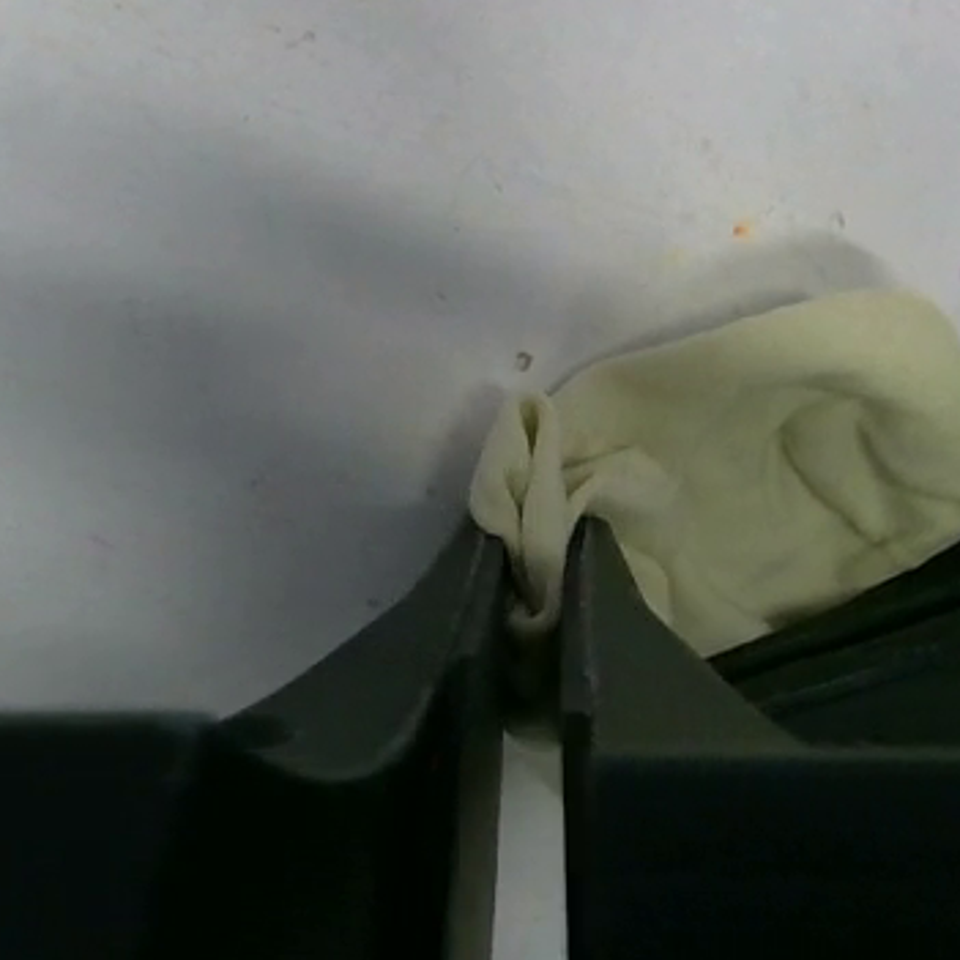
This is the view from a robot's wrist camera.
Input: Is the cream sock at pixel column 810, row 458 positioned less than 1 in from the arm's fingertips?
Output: no
